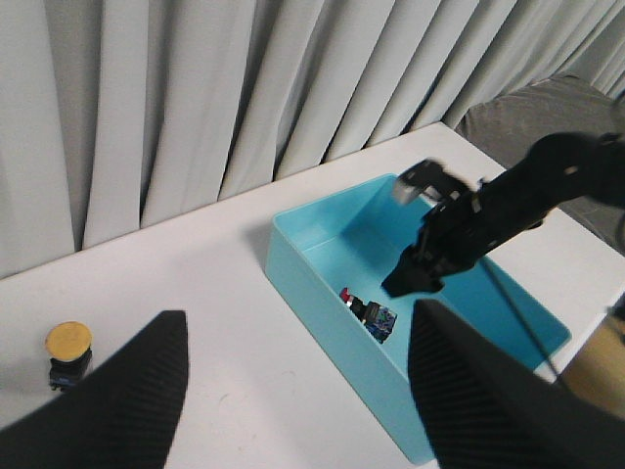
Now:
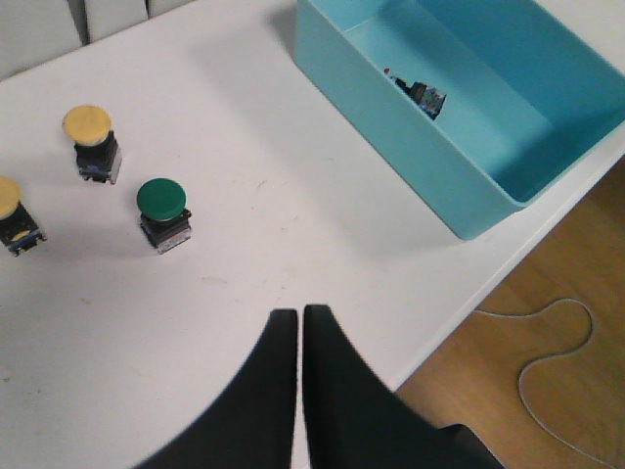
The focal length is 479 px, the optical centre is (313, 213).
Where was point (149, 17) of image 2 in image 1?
[140, 227]
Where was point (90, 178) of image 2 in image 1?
[58, 388]
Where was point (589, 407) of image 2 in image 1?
out of view
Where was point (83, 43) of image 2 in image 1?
[76, 250]
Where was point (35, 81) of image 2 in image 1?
[24, 285]
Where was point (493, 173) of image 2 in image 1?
hidden
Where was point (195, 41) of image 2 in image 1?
[178, 252]
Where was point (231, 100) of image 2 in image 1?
[204, 308]
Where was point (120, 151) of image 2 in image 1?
[92, 359]
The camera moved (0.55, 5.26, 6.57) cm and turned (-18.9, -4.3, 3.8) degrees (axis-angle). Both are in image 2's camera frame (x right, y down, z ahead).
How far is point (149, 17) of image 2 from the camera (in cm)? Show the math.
Same point in image 1: (140, 227)
Lens distortion: small
With the camera's turn undone = (140, 227) rotated by (18.9, 4.3, -3.8) degrees = (170, 77)
Disparity in y = 77 − 17 = 60 px
Pixels from centre = 77 − 213 = -136 px
Depth = (focal length × move down − pixels from centre × move ahead) ÷ disparity = (479 × 5.26 − (-136) × 6.57) ÷ 60 = (2519.54 − (-893.52)) ÷ 60 = 3413.06 ÷ 60 = 56.9 cm
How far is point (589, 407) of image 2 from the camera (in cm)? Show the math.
Same point in image 1: out of view, so can't triangulate
Estimated depth ≈ 126.2 cm
